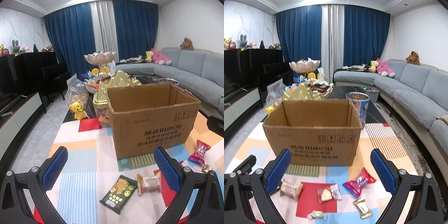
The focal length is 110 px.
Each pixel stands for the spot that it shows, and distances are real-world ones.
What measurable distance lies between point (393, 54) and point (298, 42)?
8.137 ft

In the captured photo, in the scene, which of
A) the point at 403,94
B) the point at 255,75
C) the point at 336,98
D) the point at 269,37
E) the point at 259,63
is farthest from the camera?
the point at 269,37

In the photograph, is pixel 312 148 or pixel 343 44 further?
pixel 343 44

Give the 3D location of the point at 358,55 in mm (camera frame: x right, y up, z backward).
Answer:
(597, 1458, -2396)

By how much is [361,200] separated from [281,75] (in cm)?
223.2

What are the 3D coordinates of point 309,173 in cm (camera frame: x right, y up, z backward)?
(-7.5, -17.4, -26.0)

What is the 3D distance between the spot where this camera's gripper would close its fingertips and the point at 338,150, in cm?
12.7

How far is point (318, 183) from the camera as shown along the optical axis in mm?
234

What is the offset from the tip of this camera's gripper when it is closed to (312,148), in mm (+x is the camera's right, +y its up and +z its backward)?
(-50, -44, -113)

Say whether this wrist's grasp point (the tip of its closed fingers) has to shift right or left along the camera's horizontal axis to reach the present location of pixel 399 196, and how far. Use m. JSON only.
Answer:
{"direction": "right", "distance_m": 0.049}

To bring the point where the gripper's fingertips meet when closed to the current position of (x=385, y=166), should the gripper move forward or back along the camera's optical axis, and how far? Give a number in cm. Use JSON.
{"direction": "back", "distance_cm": 4.7}

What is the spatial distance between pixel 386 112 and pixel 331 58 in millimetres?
1815

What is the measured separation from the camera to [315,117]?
1.193ft

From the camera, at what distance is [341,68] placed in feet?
7.501

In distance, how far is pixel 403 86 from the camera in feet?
4.385

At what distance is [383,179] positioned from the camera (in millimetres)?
77

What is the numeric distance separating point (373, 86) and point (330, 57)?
50.64 inches

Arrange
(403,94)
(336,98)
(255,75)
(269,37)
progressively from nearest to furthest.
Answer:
(336,98), (403,94), (255,75), (269,37)

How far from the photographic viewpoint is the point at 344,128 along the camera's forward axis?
0.693ft

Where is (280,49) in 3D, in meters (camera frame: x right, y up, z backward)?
(-1.391, 1.644, -2.151)

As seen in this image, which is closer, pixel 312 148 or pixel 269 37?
pixel 312 148

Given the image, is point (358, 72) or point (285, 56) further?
point (285, 56)

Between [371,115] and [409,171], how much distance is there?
1.217ft

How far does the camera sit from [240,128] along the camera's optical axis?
40.04 inches

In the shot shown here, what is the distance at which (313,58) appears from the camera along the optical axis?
91.61 inches

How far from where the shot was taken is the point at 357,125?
0.246m
